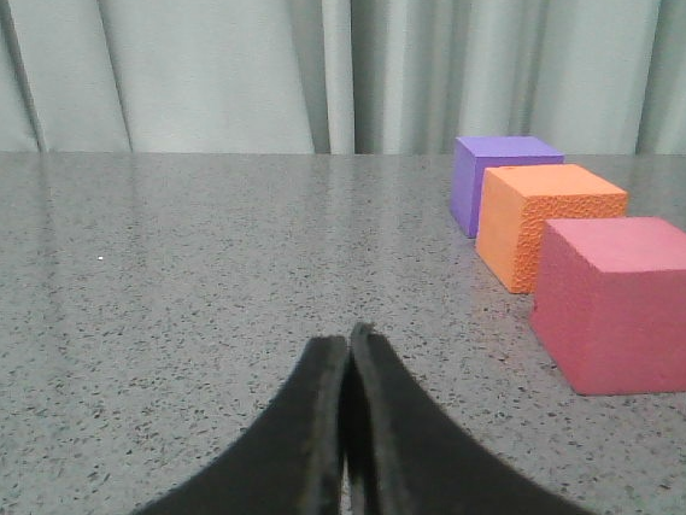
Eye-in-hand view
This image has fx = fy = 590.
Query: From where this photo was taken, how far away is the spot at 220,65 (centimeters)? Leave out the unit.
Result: 60
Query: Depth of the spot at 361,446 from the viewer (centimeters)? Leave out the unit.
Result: 9
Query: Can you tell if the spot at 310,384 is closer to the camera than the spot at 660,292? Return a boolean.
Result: True
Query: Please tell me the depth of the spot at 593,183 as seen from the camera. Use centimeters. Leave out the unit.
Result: 34
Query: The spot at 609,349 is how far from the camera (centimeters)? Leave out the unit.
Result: 25
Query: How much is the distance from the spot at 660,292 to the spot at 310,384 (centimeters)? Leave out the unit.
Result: 19
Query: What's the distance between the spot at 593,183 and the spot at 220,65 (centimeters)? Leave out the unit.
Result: 41
